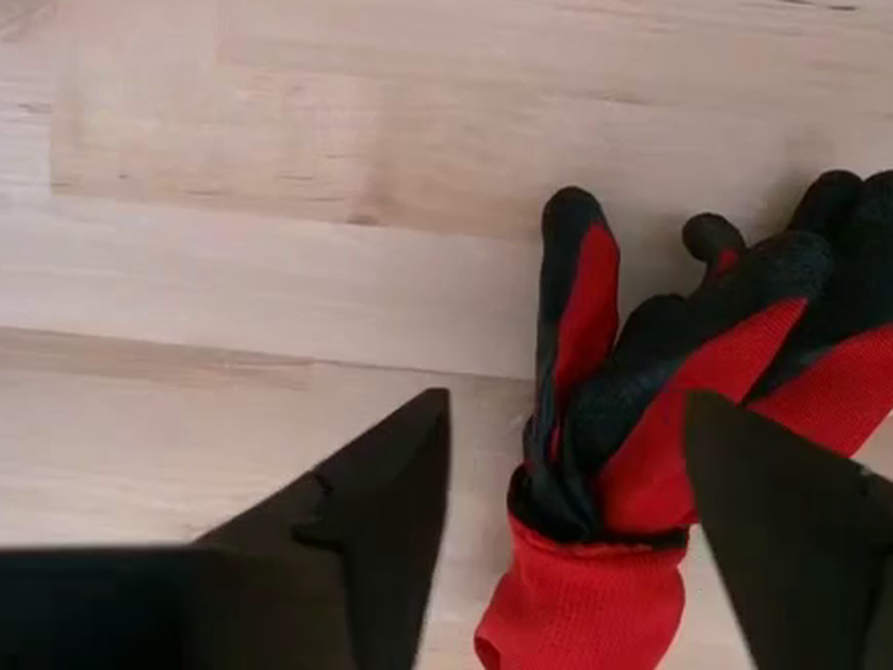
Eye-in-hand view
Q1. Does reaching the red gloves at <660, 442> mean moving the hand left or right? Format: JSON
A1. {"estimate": "right"}

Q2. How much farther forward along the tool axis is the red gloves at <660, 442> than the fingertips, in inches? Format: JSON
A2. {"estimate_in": 1.7}

